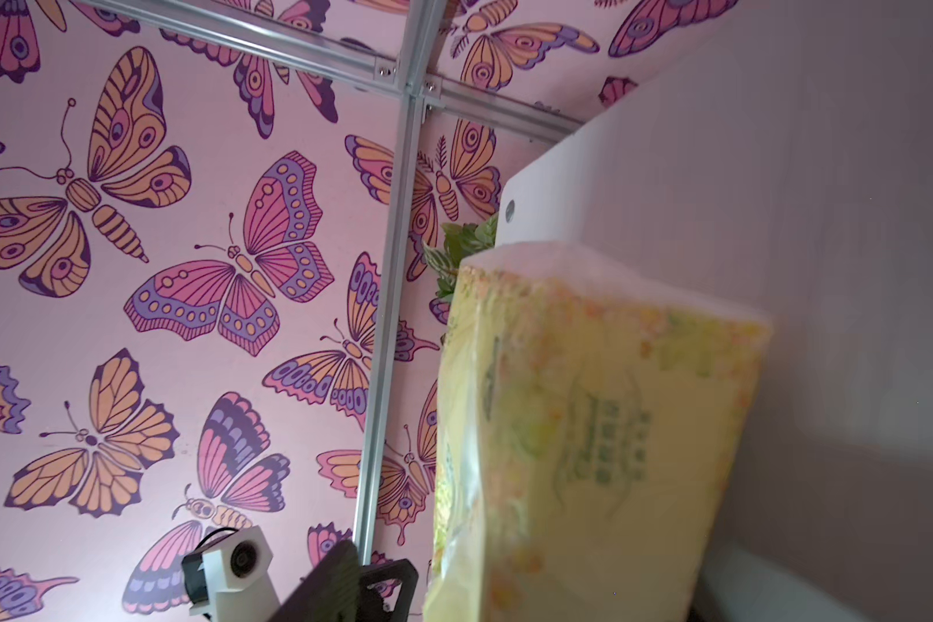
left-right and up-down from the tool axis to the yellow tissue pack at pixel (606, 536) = Right 2 cm / up 4 cm
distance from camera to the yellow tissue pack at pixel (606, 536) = 6 cm
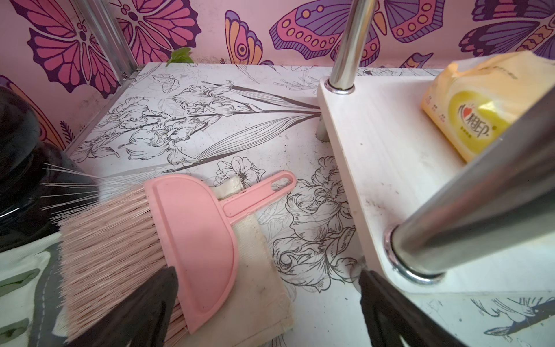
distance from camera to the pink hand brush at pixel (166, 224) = 16 cm
